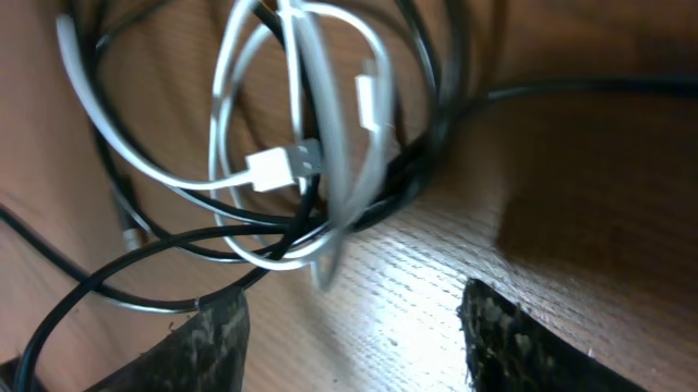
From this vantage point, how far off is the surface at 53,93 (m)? 0.252 metres
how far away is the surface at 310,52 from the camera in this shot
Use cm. 12.5 centimetres
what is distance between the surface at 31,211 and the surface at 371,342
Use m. 0.332 metres
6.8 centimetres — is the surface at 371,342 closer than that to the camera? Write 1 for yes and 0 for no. 0
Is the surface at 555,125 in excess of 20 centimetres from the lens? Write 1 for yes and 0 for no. 0
